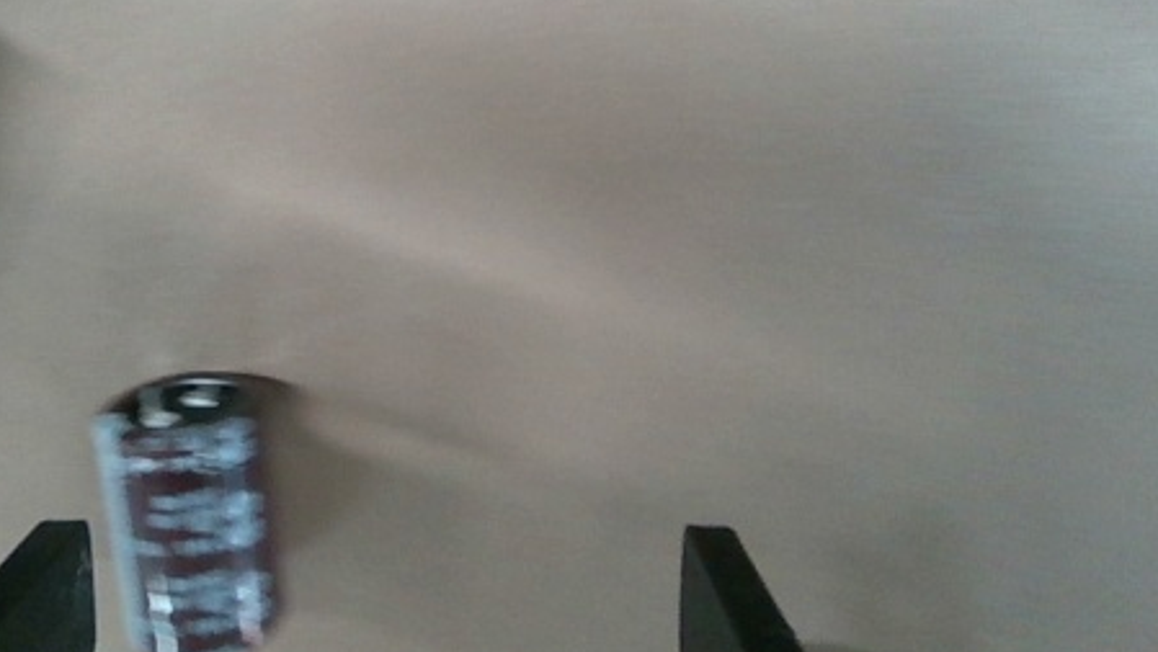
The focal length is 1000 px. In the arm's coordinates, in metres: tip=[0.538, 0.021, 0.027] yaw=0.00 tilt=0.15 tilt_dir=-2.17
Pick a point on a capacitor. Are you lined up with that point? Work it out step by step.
Capacitor: pixel (179, 441)
Spot straight below the gripper: (412, 477)
Error right in the image ≈ -0.038 m
Error up in the image ≈ 0.019 m
Image right, in the arm's axes = (cos(yaw), sin(yaw)) = (cos(0.00), sin(0.00)) = (1.000, 0.000)
Image up, in the arm's axes = (-sin(yaw), cos(yaw)) = (0.000, 1.000)
Move = error right * image right + error up * image up = -0.038 * (1.000, 0.000) + 0.019 * (0.000, 1.000) = (-0.038, 0.019) m
Goal = tip + move = (0.538, 0.021) + (-0.038, 0.019) = (0.500, 0.040) m
Length of the move = sqrt((-0.038)^2 + 0.019^2) = 0.042 m
Lined up (within 0.02 m)? 0.042 >= 0.02, so no
